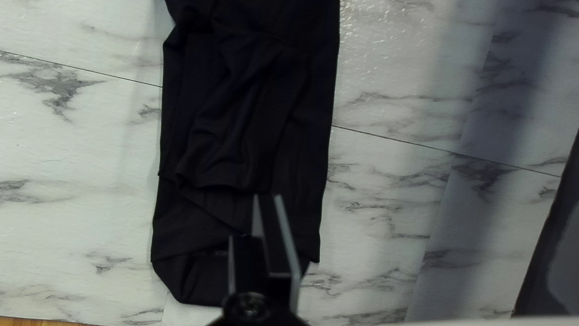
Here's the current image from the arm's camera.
Which is nearer to the camera, would you say: pixel (222, 291) or pixel (571, 61)?
Pixel (222, 291).
Which is nearer to the camera, would you say: pixel (202, 186) or pixel (541, 178)?
Pixel (202, 186).
Can you tell how far pixel (398, 72) is from the camera (cm)?
61.5 centimetres.
Checking: how far is pixel (237, 226) from my camera right now (cm)?
56.2 centimetres.
Work out how far pixel (115, 298) is from the camera's viewpoint. I need it in cm.
54.3 centimetres.
What's the 3D distance pixel (571, 61) to pixel (202, 186) (cm)?
47.0 centimetres.
Straight-line distance, pixel (237, 226) to pixel (398, 72) (cm)?
24.9 centimetres.
Calculate the distance from pixel (222, 291) to pixel (541, 178). I need it in cm.
42.4 centimetres.
